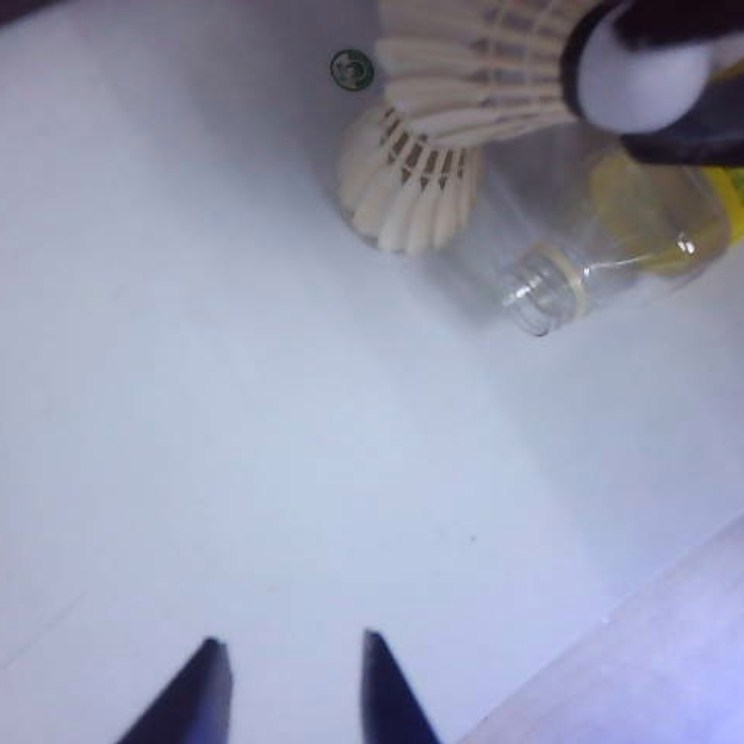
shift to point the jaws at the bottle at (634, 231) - right: 10.3 centimeters, then up: 0.1 centimeters
